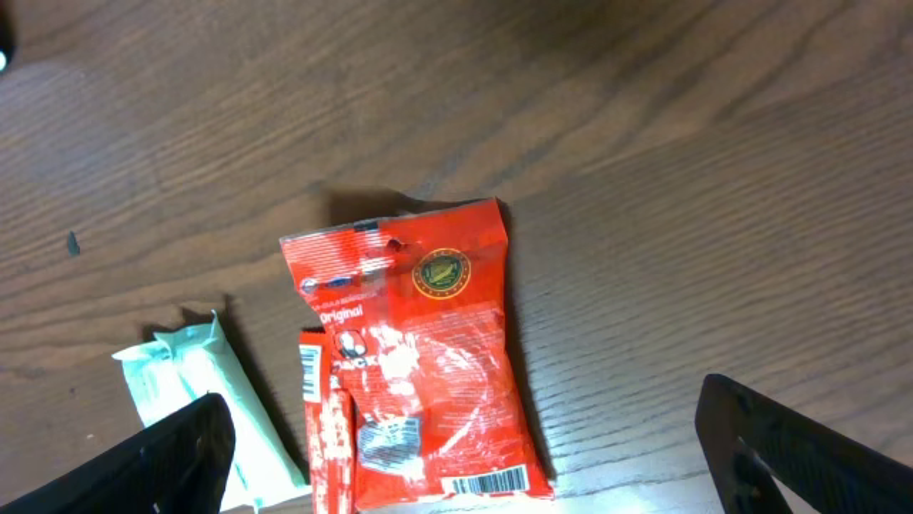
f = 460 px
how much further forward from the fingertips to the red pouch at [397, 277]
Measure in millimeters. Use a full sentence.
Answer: Ignoring sideways offset, the red pouch at [397, 277] is ahead of the fingertips along the tool axis by 134 millimetres.
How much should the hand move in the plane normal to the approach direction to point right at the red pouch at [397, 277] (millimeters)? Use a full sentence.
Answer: The in-plane displacement from the gripper axis to the red pouch at [397, 277] amounts to 28 millimetres to the left and 35 millimetres down.
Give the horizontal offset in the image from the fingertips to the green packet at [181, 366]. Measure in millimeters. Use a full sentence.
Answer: The lateral move that lines the hand up with the green packet at [181, 366] is 162 millimetres to the left.
